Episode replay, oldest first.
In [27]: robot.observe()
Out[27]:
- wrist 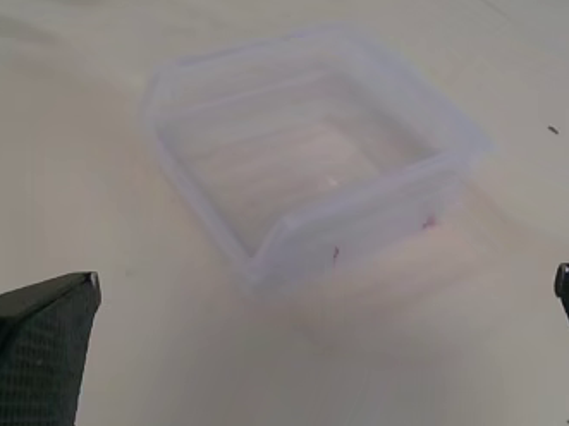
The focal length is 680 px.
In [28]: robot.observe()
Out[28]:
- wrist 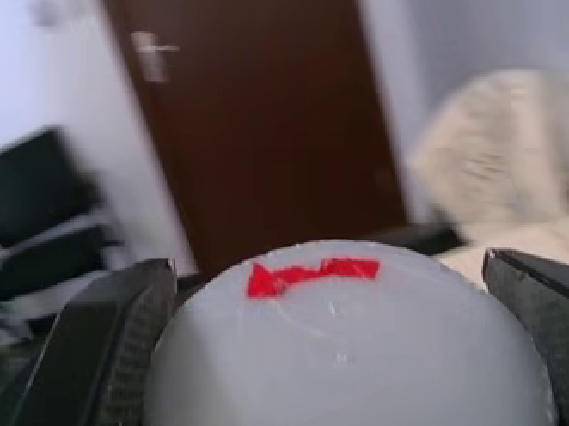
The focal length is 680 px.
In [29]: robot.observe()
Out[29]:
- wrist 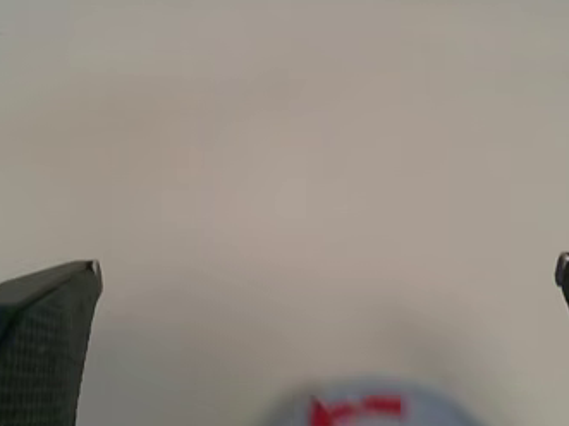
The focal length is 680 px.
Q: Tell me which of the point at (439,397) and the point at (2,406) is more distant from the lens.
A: The point at (439,397).
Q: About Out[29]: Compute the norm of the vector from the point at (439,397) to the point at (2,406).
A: 10.0 centimeters.
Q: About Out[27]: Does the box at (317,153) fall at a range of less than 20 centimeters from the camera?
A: No.
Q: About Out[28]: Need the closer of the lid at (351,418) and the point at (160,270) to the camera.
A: The lid at (351,418).
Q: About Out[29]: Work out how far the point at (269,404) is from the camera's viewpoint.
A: 14.8 centimeters.
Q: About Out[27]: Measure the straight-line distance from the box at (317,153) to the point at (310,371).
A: 11.7 centimeters.
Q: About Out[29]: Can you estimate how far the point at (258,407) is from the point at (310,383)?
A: 1.3 centimeters.
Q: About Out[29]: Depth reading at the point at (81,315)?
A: 9.4 centimeters.
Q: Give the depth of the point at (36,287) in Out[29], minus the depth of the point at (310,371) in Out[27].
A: -14.6 centimeters.
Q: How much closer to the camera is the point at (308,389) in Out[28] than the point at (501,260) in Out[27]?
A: 20.1 centimeters.
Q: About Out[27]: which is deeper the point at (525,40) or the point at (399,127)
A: The point at (525,40).
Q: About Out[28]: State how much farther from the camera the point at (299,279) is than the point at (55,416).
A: 2.8 centimeters.
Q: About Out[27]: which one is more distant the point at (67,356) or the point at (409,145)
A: The point at (409,145).
